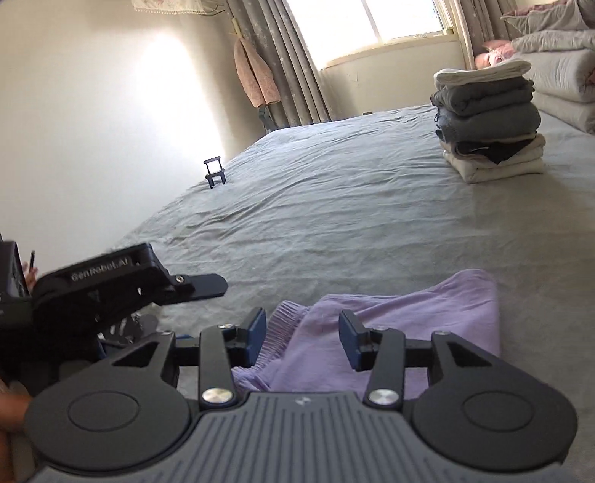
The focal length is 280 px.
**Question:** Okay, how far behind the surface at (402,112) does the surface at (216,54) sit, in metres? Return JSON.
**Answer:** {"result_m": 0.85}

**Question:** I'd like to know the distance between the surface at (409,307) and the surface at (167,53). In metres, please. Return JSON.
**Answer:** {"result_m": 2.32}

**Question:** Quick one: depth of the surface at (221,60), in metres? Return JSON.
**Answer:** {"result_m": 2.13}

**Question:** depth of the surface at (409,307)
In metres, please. Return JSON.
**Answer:** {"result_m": 0.22}

**Question:** In three-dimensional space, how far apart are the surface at (75,207) and the surface at (208,91), in metres? Return JSON.
**Answer:** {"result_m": 1.42}

**Question:** The surface at (75,207) vs the surface at (167,53), which is nearer the lens? Return JSON.
**Answer:** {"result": "surface at (75,207)"}

**Question:** In this image, is the surface at (208,91) over 4.2 m away from the camera? Return JSON.
**Answer:** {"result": false}

